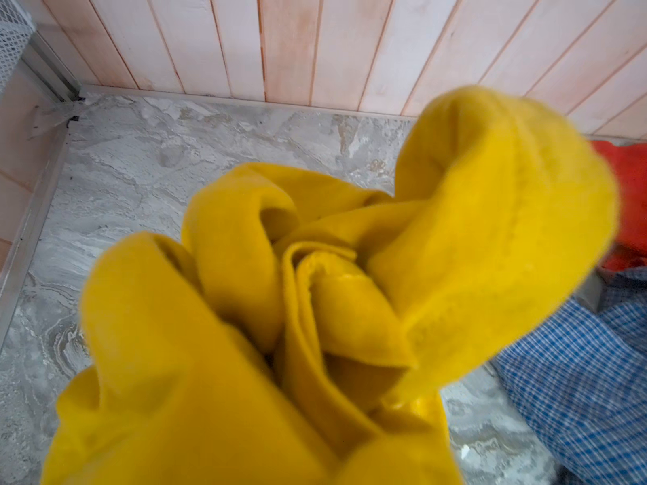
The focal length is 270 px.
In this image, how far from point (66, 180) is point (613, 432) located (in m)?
0.573

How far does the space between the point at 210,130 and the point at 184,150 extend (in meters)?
0.042

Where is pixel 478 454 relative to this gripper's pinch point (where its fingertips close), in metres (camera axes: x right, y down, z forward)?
(0.163, 0.144, 0.192)

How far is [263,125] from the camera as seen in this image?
0.358 metres

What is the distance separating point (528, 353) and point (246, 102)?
0.417m

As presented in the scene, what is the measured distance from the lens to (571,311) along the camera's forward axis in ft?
0.891

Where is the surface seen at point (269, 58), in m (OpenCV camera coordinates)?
(-0.068, -0.212, 0.336)

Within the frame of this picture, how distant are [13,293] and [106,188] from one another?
0.473ft

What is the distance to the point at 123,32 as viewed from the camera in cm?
30.3

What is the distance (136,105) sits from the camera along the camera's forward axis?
343mm

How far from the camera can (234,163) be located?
337mm

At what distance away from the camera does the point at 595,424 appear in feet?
0.749

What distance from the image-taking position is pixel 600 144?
1.349 ft

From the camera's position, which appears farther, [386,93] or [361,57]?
[386,93]

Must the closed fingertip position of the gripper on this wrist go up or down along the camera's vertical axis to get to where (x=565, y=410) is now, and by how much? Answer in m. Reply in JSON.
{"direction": "down", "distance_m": 0.073}

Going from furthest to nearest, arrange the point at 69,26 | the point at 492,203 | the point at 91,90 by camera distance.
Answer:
the point at 91,90 > the point at 69,26 > the point at 492,203

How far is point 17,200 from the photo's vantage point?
0.316 metres

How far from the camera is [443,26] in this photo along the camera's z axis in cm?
31.1

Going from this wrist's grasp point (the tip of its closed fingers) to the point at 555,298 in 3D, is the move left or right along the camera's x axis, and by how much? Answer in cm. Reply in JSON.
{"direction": "right", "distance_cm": 5.7}

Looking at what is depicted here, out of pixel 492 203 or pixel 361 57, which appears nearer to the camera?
pixel 492 203

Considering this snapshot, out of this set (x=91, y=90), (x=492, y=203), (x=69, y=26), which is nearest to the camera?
(x=492, y=203)

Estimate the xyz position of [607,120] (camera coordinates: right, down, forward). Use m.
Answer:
(0.390, -0.158, 0.427)

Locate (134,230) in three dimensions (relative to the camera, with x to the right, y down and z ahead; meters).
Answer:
(-0.221, -0.013, 0.297)

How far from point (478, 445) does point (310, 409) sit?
0.322 meters

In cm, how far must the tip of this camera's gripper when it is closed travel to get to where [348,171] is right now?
30.0

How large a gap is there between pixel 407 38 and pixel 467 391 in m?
0.363

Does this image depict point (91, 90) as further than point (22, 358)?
Yes
